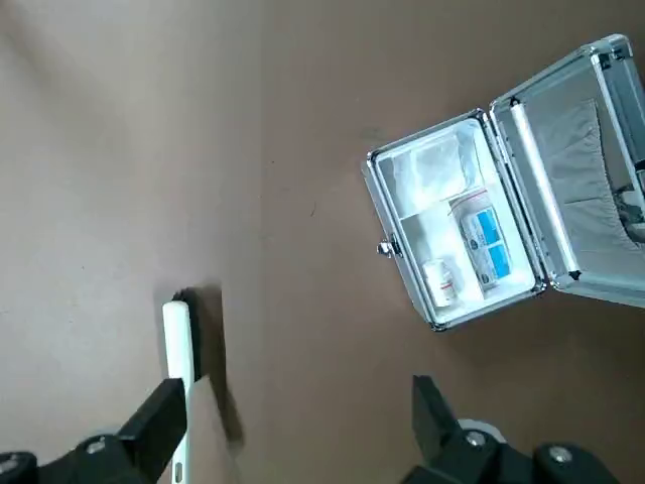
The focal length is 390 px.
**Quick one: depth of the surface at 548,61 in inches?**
23.1 in

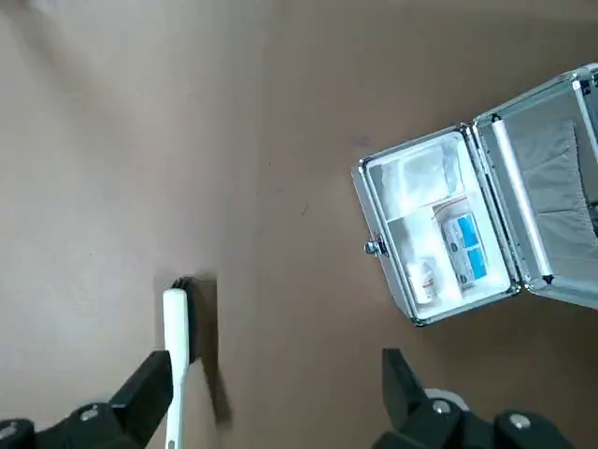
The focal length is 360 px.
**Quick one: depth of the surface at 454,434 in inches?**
3.4 in

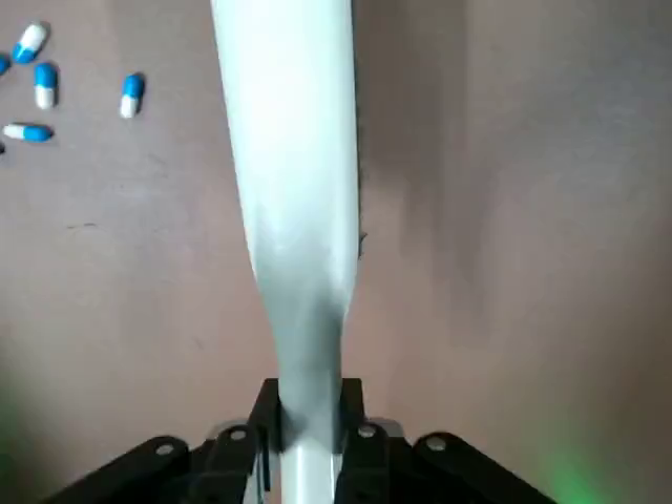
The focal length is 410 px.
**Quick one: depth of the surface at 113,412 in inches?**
12.8 in

